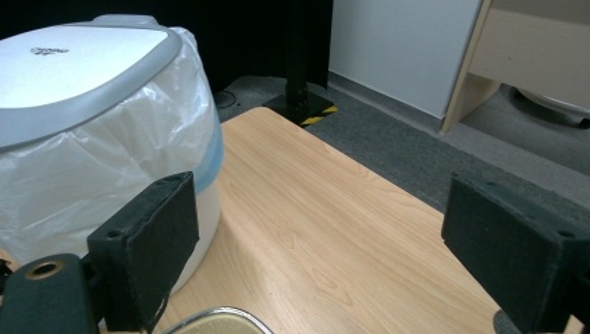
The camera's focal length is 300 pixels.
1. Give the depth of the spot at (x=576, y=283) relative to the camera. (Unit: inches) Digits only.
2
2. Distance from the spot at (x=223, y=131) to the spot at (x=155, y=160) in inches? Digits only.
14
3. Depth-wise, which is further back, the spot at (x=155, y=160) or the spot at (x=404, y=269)?
spot at (x=404, y=269)
4. Which is farther from the spot the photo was taken from, the spot at (x=422, y=50) or the spot at (x=514, y=209)?
spot at (x=422, y=50)
